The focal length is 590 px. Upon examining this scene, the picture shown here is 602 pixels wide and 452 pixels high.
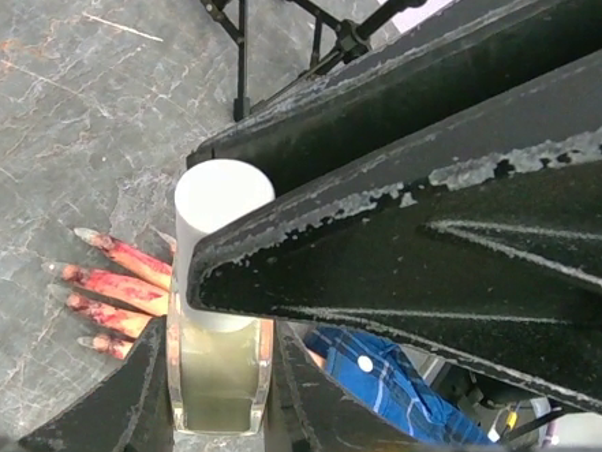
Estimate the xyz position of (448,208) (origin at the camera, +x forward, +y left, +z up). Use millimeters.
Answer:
(80, -19, 2)

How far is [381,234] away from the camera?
8.2 cm

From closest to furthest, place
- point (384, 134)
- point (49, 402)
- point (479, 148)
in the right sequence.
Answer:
1. point (479, 148)
2. point (384, 134)
3. point (49, 402)

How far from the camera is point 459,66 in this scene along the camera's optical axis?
3.42 inches

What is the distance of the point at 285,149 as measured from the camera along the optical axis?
0.095m

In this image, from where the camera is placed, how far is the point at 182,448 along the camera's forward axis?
1.225ft

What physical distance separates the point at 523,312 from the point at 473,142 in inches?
1.59

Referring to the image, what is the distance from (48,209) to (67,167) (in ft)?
0.121

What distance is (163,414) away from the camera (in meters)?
0.097

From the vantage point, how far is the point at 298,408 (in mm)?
89

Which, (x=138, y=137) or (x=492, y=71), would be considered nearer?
(x=492, y=71)

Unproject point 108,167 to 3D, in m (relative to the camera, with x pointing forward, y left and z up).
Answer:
(0.419, 0.140, 0.043)

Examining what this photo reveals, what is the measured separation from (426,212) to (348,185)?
0.42 inches

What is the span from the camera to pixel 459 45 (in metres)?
0.086

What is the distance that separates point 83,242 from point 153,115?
0.130 meters

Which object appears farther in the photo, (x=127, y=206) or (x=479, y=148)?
(x=127, y=206)

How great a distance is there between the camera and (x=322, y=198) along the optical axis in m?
0.080

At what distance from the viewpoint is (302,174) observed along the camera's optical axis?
3.86 inches

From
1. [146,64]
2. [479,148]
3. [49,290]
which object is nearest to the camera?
[479,148]

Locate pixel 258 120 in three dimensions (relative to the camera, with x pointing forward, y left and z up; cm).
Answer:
(9.5, 0.7, 1.7)

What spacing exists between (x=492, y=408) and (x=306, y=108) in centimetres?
53.0

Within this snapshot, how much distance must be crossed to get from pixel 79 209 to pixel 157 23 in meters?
0.199

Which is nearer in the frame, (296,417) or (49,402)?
(296,417)
